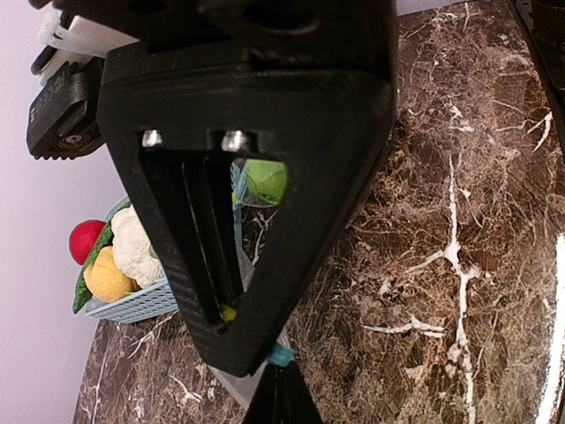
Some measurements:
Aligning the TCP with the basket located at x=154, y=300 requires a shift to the left.
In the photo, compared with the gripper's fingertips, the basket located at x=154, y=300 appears higher.
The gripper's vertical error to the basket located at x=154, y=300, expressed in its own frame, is 15.6 cm down.
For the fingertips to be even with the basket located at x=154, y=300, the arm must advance 21.3 cm.
